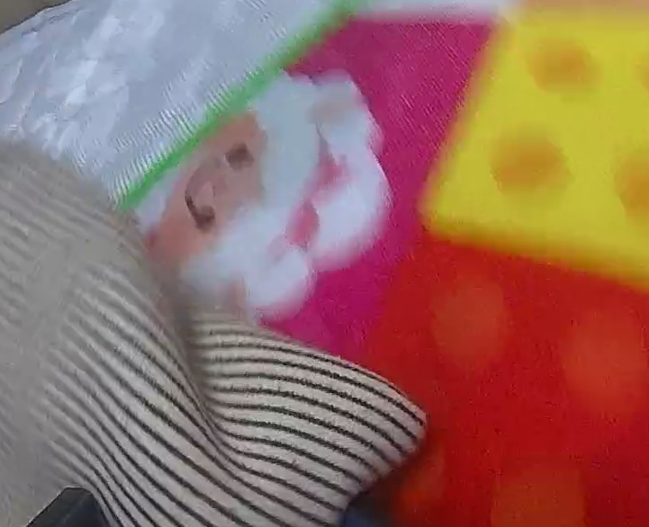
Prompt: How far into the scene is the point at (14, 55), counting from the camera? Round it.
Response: It's about 58 cm away.

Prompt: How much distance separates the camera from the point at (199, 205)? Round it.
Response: 27 cm from the camera.

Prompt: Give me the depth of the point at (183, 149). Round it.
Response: Depth: 30 cm.

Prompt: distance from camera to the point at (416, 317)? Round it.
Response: Roughly 18 cm.

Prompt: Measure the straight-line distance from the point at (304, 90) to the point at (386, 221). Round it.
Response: I get 9 cm.

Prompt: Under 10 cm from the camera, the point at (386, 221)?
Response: no

